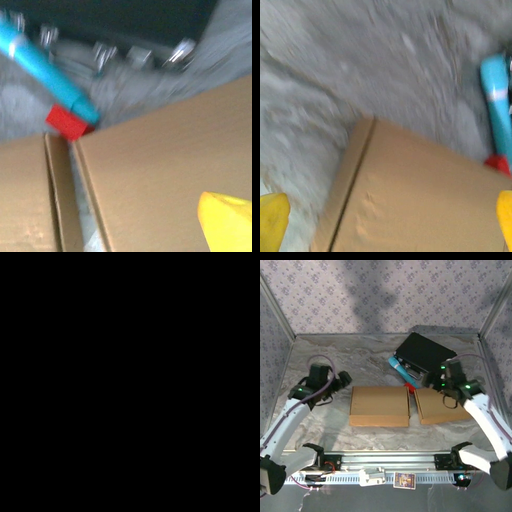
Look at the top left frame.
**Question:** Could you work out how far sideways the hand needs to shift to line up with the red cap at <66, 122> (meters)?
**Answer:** 0.039 m left

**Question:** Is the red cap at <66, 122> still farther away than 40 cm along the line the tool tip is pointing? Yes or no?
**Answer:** no

